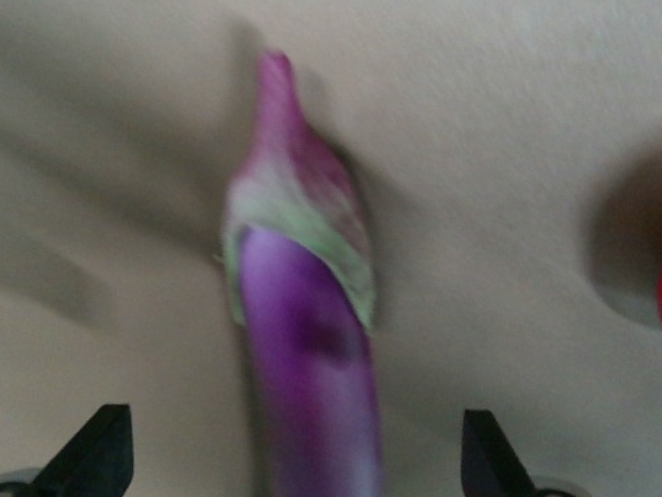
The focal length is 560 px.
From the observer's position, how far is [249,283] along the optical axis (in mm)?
145

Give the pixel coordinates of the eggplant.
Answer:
(307, 376)

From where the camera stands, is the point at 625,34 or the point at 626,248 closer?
the point at 625,34

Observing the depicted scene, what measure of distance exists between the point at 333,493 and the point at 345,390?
0.127 feet

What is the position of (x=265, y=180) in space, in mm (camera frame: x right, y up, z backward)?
(-15, 16, -133)

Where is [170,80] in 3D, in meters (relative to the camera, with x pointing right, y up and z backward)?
(-0.042, 0.043, -0.144)

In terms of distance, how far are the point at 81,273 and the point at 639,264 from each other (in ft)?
0.570

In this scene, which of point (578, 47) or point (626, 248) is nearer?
point (578, 47)

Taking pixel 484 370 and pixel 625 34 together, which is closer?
pixel 625 34

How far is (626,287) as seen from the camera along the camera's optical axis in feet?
0.591

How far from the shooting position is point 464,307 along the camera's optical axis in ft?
0.598

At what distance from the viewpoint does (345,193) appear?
142 mm

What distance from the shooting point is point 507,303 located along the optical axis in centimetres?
18.2

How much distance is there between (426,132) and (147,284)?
0.096 m

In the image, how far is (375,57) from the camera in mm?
142

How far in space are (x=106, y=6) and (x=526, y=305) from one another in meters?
0.149

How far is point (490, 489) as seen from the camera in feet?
0.410

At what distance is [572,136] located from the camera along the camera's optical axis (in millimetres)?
153
